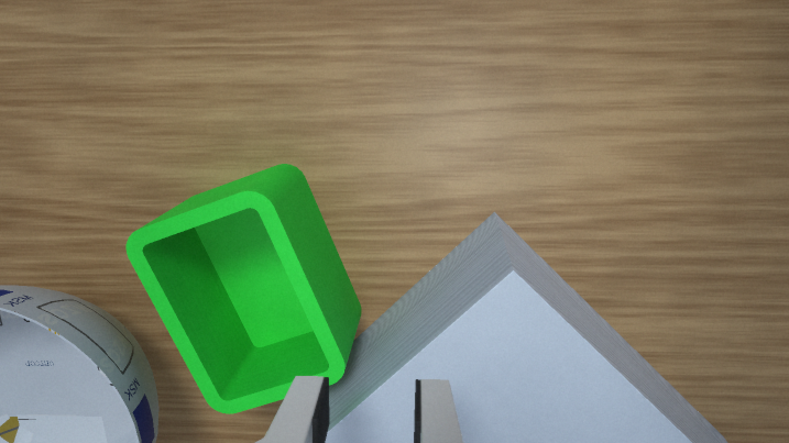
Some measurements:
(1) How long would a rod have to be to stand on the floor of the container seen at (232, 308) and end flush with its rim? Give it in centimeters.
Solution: 4.2
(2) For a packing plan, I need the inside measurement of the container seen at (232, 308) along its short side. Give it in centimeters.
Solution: 5.1
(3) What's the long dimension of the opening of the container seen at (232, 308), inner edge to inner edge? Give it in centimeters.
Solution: 7.5
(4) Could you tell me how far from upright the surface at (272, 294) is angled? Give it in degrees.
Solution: 90
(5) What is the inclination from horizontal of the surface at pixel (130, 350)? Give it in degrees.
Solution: 66
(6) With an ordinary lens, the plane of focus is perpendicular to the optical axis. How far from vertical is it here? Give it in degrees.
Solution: 71
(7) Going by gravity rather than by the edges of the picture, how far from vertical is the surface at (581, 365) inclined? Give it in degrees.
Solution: 90
